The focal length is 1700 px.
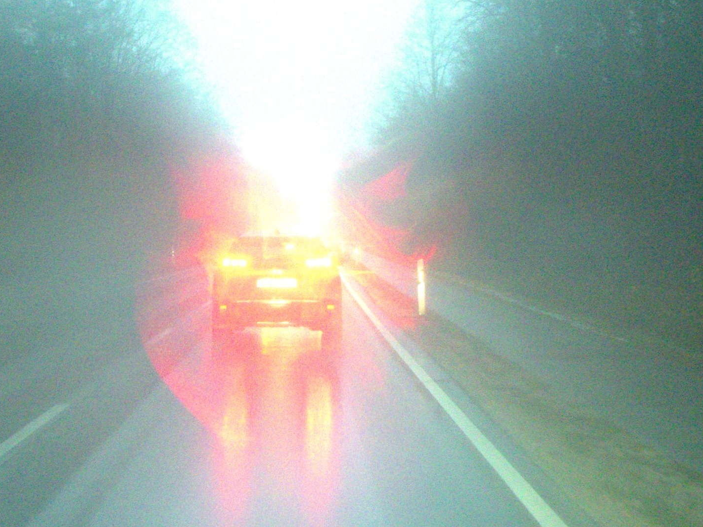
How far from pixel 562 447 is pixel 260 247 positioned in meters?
9.55

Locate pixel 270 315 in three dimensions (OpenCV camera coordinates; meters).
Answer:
(-1.03, 0.66, 21.67)

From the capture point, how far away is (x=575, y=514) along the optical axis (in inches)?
346

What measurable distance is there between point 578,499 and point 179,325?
1218cm

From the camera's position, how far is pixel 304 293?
2161cm

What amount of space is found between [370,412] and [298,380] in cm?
101

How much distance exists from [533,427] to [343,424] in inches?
326

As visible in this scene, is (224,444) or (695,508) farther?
(224,444)

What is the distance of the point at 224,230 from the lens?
71.3 ft

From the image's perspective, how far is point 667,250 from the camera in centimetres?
4499

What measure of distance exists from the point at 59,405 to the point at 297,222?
25.9 ft

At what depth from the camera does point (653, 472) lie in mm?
11496

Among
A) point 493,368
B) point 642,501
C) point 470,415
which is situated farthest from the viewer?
point 493,368

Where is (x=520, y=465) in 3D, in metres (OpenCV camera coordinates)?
(1.10, 1.31, 11.09)

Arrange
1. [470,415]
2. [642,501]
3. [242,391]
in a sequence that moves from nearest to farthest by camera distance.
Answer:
1. [642,501]
2. [470,415]
3. [242,391]

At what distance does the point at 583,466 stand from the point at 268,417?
10.6 m

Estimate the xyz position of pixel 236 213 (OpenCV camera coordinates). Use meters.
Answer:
(-1.46, -0.64, 21.58)

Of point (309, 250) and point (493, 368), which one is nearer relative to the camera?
point (493, 368)

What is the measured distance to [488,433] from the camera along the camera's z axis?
512 inches

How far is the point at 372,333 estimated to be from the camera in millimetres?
21800

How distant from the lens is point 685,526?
920 centimetres

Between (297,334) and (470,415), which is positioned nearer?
(470,415)

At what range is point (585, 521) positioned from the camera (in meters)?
8.61
